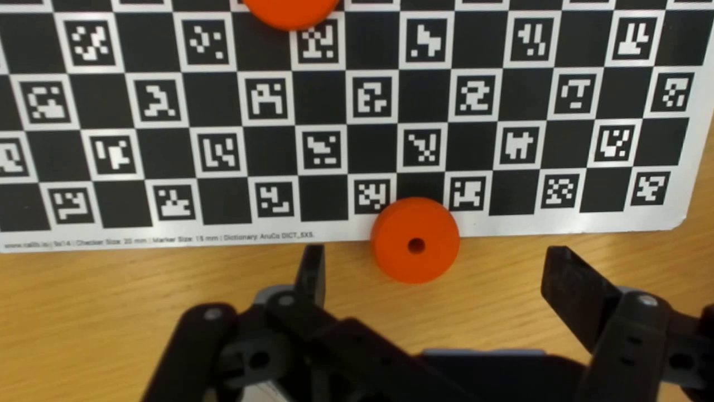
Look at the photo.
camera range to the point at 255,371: 0.113 meters
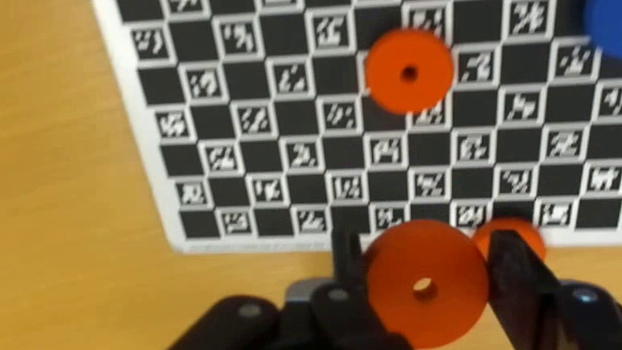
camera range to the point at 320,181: 0.292 meters
